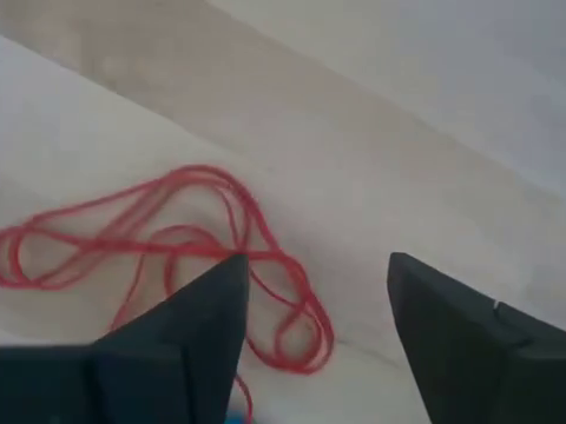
> Find the counter and give the pixel.
476,141
> What's the depth to the spot at 179,51?
roughly 14.6 cm
